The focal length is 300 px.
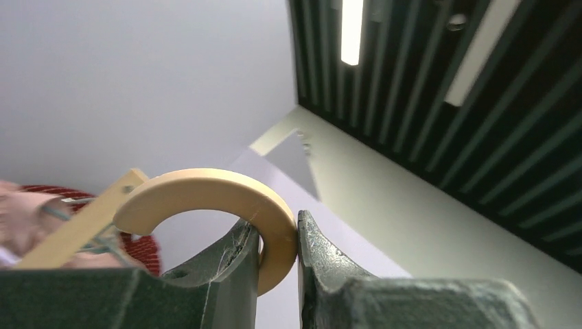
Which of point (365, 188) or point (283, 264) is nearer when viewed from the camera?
point (283, 264)

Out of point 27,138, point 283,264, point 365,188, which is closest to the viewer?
point 283,264

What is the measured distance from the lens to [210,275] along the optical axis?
73 mm

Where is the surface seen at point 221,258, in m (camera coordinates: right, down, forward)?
(-0.021, 0.026, 0.085)

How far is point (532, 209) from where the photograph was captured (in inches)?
82.48

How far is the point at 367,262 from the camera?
961 millimetres

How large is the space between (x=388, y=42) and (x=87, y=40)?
1887 mm

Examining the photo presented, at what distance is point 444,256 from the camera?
2.14 meters

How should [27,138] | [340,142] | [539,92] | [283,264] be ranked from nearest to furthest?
[283,264] < [27,138] < [539,92] < [340,142]

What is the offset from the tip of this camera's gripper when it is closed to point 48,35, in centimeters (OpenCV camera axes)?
(-44.2, -26.6, 38.3)

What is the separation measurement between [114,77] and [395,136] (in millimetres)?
2311

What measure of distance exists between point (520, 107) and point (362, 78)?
1.10 meters

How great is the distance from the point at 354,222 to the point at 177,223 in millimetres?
1550

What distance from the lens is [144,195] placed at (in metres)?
0.10

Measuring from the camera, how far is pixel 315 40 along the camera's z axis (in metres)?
2.47

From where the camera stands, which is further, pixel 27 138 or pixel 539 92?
pixel 539 92

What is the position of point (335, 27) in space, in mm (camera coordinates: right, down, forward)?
(310, -1079, 2256)

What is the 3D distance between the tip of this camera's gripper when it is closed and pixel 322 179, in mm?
2441

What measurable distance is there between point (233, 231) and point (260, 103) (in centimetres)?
104.1

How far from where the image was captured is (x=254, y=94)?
1.05 meters

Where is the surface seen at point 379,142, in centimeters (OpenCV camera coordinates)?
(77.7, -22.7, 273.8)

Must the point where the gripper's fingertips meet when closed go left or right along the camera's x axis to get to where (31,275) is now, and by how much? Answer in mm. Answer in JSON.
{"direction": "left", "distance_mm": 23}

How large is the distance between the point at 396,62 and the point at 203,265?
2256 millimetres

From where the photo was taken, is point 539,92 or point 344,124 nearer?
point 539,92

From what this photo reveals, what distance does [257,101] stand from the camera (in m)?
1.08

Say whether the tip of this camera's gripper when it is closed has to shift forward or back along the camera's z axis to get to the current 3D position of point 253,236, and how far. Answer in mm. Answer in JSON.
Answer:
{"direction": "back", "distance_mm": 42}

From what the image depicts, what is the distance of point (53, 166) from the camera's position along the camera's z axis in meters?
0.66
